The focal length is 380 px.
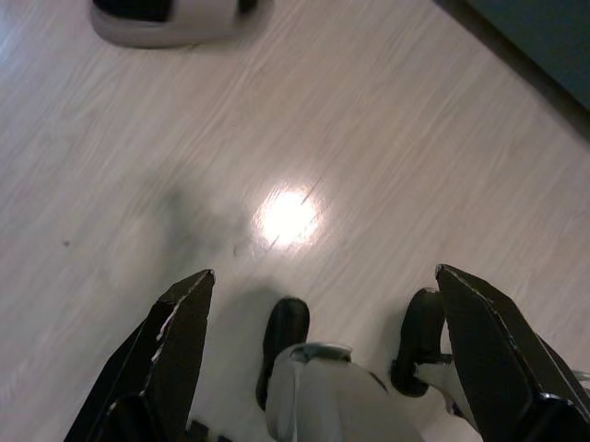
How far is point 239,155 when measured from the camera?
594mm

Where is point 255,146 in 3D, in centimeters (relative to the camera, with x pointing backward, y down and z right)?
(-59.7, -11.7, -6.6)

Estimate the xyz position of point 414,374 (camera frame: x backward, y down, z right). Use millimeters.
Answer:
(-595, 246, 187)

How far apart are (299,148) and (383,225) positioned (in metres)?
0.188

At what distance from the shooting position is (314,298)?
1.985 ft

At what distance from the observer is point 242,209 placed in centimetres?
59.3

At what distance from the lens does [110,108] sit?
0.571 meters

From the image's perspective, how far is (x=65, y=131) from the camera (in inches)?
22.15

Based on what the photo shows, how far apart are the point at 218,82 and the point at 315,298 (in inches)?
14.90

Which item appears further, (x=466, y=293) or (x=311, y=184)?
(x=311, y=184)

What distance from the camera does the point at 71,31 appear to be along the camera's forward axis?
0.567 m

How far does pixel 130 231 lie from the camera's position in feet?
1.872

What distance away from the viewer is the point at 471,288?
0.300 ft

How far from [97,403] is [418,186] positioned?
2.034 feet

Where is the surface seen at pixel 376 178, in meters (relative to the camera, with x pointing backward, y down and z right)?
(-0.621, -0.070, 0.132)

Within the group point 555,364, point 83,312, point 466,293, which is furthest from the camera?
point 83,312

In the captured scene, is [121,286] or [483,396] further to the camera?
[121,286]

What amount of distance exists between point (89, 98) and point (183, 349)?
0.601 metres

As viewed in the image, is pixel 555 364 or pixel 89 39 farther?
pixel 89 39

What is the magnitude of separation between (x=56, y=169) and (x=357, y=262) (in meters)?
0.485

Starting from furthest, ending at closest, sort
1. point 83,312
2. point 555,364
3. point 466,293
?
point 83,312, point 466,293, point 555,364

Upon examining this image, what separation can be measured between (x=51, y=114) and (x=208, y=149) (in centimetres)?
23.8

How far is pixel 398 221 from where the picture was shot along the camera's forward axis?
2.048 feet
